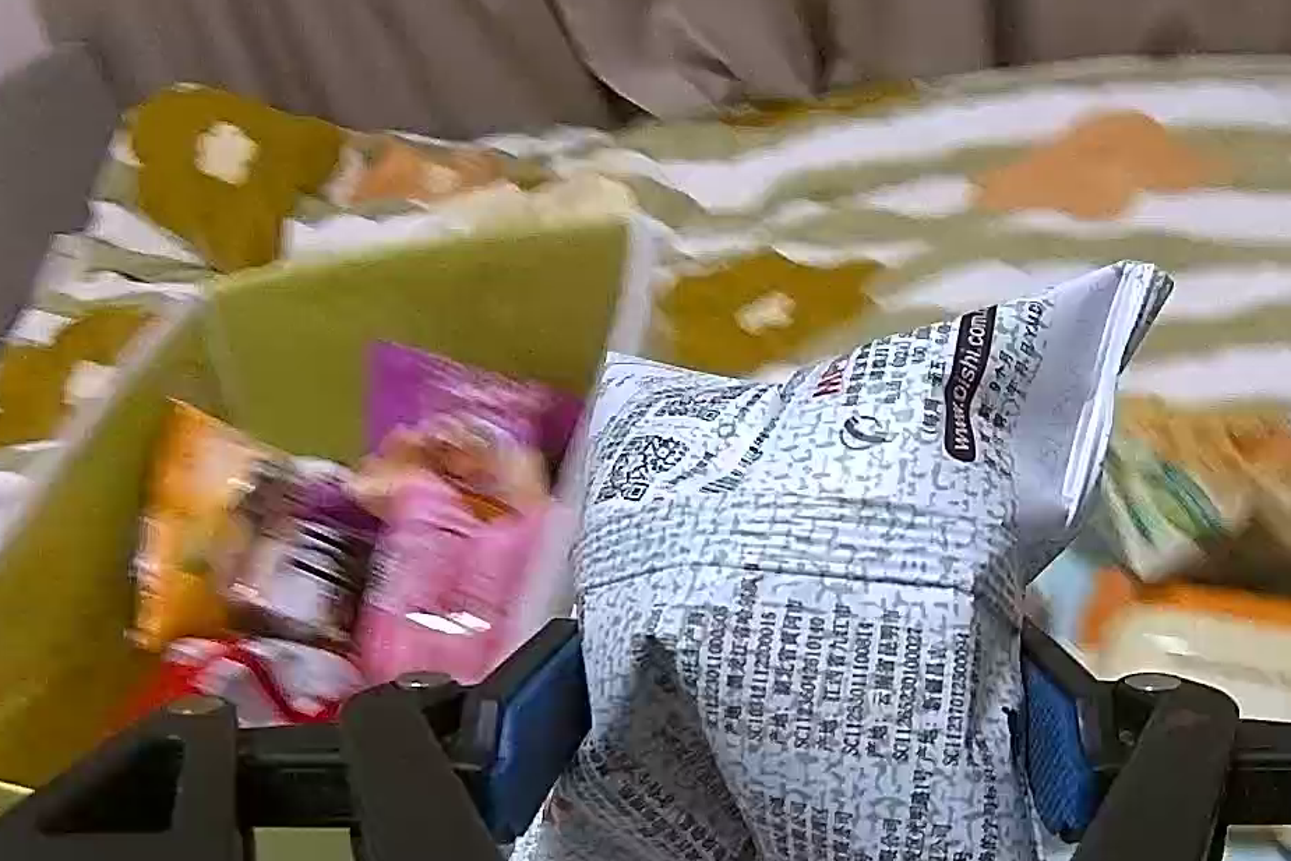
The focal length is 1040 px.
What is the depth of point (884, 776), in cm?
11.4
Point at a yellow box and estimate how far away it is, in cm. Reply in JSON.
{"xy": [39, 606], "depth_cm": 33.4}
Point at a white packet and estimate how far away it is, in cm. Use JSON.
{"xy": [821, 551], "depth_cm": 12.2}
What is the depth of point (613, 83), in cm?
132.3
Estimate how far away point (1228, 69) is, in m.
1.270
